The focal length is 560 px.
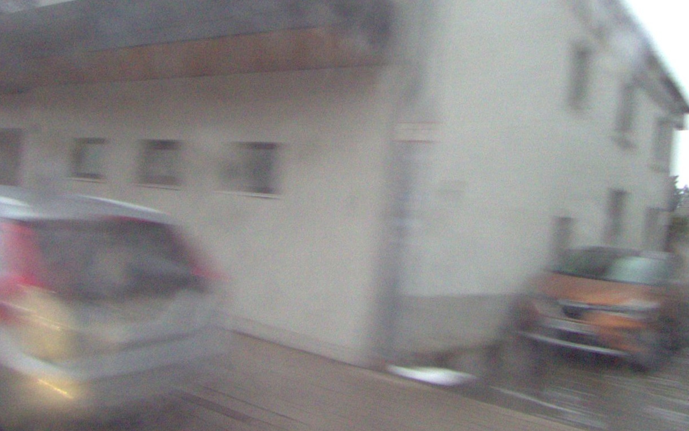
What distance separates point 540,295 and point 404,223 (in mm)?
3196

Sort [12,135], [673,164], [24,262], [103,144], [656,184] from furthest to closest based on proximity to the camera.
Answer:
[673,164], [656,184], [12,135], [103,144], [24,262]

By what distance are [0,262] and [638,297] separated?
275 inches

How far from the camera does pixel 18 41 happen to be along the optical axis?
7.95 m

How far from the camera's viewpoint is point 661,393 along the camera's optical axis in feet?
20.5

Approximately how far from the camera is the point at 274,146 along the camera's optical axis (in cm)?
674

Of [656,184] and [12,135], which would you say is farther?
[656,184]

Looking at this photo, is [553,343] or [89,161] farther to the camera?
[89,161]

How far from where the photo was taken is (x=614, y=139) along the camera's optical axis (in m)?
11.8

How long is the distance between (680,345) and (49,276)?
9735 mm

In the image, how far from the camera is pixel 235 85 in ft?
23.8

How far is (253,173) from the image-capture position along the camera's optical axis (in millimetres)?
6989

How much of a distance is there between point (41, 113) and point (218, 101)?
422cm

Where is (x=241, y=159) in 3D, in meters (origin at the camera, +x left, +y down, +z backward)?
(1.31, -0.68, -7.26)

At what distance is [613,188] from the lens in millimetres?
11832

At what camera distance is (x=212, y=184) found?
735 centimetres

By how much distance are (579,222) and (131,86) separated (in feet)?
26.8

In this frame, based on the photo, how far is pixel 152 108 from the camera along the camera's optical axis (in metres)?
8.09

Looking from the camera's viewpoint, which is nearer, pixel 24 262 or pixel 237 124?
pixel 24 262

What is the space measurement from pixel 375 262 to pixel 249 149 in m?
2.32

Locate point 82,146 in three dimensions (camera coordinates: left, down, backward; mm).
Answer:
(4211, -1055, -9256)

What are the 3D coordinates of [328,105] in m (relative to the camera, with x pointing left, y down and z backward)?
(0.17, -1.19, -6.43)

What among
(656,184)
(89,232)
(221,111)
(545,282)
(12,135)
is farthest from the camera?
(656,184)
